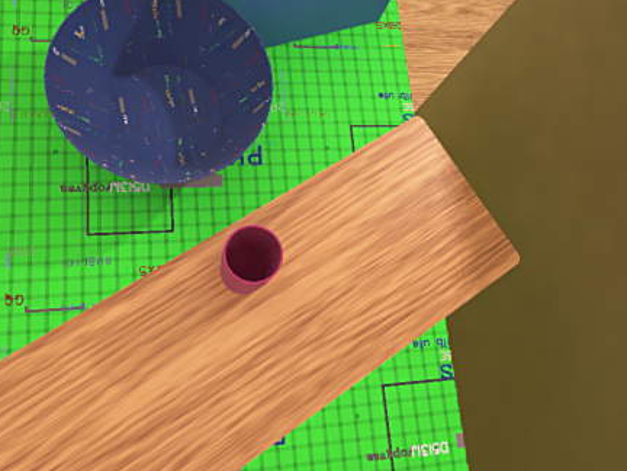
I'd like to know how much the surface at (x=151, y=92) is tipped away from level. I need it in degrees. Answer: 0°
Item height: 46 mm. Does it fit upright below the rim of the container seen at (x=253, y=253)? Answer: Yes
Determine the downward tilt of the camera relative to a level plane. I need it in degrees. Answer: 71°
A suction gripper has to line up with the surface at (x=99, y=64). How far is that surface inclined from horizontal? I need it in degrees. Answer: 55°
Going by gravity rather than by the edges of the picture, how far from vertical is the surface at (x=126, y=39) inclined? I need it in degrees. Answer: 34°
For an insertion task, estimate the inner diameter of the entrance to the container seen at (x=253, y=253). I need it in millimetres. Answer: 53 mm
